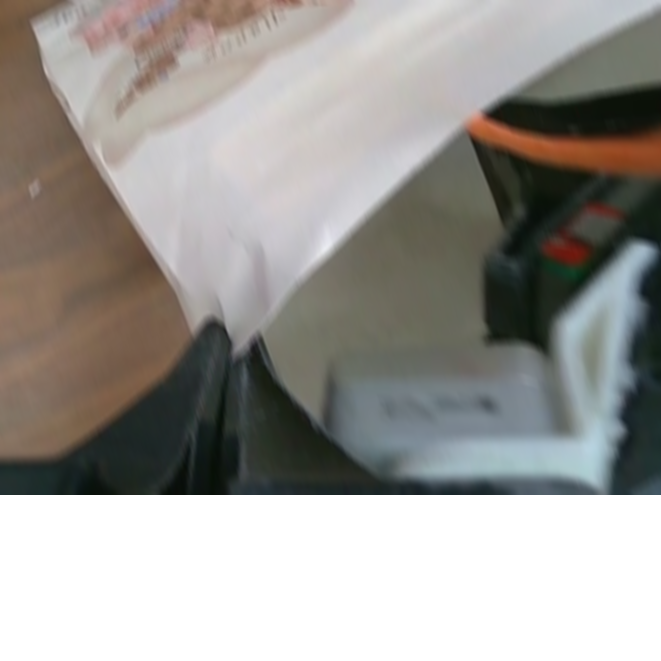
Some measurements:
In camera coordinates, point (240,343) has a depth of 0.126 m.
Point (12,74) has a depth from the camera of 0.350 m.
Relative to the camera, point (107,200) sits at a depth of 0.374 m.
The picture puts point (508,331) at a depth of 0.148 m.
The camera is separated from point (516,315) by 0.142 m.
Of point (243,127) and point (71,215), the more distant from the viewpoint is point (71,215).
